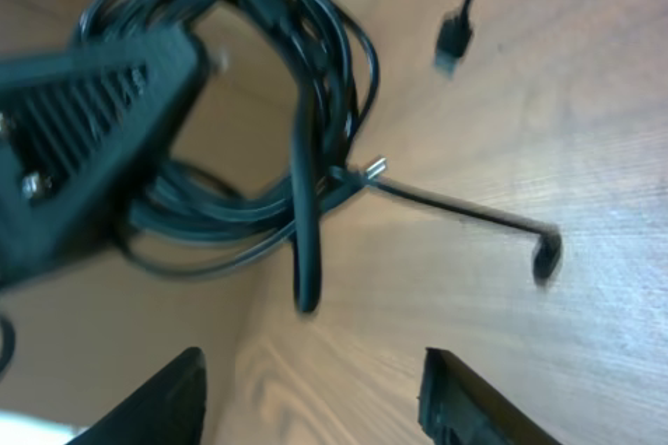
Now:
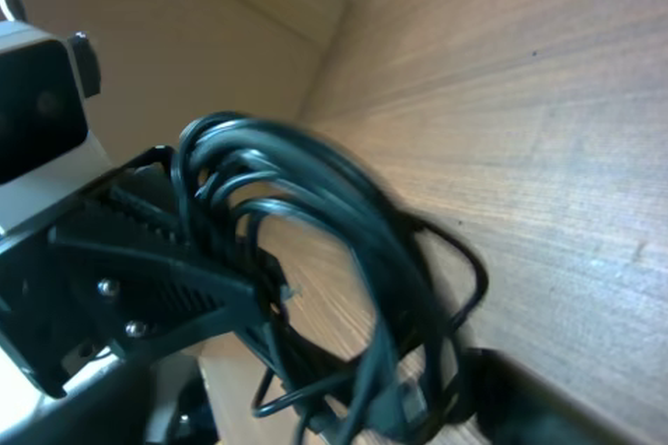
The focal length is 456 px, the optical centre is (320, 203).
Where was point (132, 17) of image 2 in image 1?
hidden
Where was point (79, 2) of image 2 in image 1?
hidden
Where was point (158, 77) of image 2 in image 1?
hidden
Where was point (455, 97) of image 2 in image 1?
[433, 110]
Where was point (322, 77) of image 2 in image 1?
hidden
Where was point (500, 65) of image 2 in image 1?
[470, 68]
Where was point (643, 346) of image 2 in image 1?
out of view
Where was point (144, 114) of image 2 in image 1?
hidden
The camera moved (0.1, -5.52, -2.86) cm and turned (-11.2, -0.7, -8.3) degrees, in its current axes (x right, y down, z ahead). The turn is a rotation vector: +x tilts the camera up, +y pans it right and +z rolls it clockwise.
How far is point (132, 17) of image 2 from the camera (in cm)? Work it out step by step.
In image 1: hidden, so can't triangulate
Depth by eye ≈ 80.3 cm
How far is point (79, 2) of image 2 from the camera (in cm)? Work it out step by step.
In image 1: hidden, so can't triangulate
Depth by eye ≈ 77.8 cm
